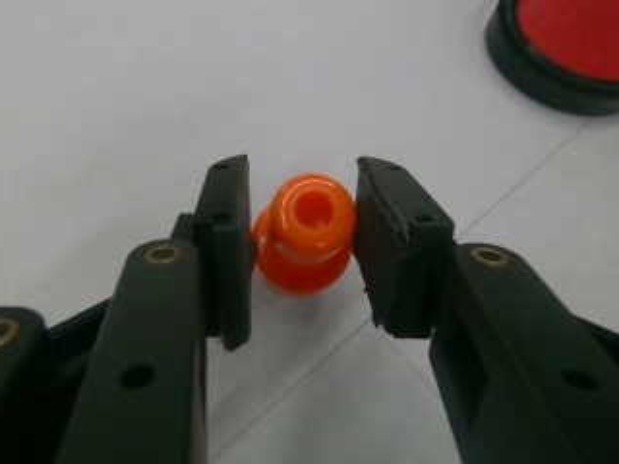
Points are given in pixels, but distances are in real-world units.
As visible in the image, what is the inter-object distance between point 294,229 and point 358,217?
1.7 cm

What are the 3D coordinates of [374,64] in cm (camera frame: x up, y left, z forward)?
(6.7, -2.5, 17.0)

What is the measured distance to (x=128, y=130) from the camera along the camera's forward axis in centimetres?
14.5

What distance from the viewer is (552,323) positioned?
0.064 m

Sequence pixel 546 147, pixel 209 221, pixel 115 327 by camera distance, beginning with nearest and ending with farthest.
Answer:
pixel 115 327 < pixel 209 221 < pixel 546 147

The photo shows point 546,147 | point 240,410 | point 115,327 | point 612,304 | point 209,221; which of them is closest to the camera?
point 115,327

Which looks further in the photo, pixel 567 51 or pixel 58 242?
pixel 567 51

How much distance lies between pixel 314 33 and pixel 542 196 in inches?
4.22

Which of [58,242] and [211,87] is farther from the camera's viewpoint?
[211,87]

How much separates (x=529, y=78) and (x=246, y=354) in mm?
146

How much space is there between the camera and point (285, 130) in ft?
0.500

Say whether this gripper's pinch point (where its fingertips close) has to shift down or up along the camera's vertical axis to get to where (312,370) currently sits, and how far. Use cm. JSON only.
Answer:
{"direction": "down", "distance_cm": 4.4}

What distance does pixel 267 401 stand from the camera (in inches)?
4.50

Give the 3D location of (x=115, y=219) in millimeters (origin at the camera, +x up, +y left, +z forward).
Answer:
(4, 63, 130)

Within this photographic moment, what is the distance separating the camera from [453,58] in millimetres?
176

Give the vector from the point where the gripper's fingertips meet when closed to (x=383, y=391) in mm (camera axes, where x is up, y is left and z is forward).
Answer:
(-49, -25, 12)

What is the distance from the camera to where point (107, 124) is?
0.474 ft

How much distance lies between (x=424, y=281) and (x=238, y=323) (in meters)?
0.038

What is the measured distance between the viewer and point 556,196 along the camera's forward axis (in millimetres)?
154

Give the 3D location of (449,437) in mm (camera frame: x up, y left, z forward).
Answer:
(-56, -38, 117)

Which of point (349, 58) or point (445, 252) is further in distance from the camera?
point (349, 58)

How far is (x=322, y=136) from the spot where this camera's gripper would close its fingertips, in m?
0.055

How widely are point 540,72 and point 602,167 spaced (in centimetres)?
4.1

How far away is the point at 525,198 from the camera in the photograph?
0.152m

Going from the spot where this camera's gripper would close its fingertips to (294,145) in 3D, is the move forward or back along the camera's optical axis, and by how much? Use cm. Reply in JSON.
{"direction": "forward", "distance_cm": 4.2}

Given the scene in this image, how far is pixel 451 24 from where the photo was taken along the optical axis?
185 millimetres
